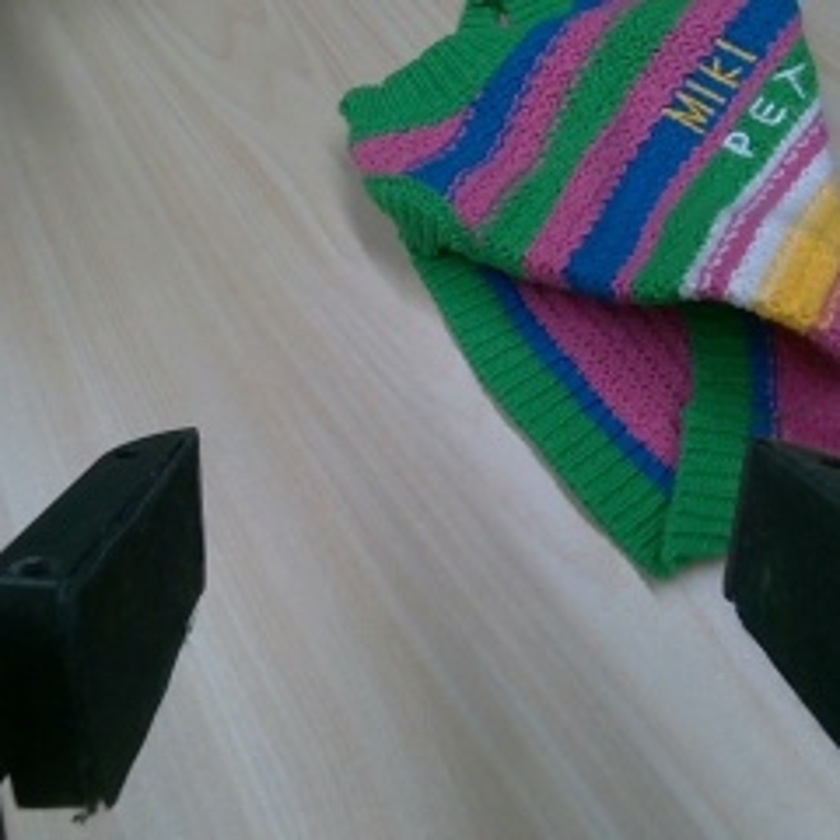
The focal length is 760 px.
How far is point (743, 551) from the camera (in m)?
0.10
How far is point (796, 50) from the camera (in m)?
0.24
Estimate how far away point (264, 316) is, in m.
0.23
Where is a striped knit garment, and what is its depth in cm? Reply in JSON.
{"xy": [589, 152], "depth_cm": 23.8}
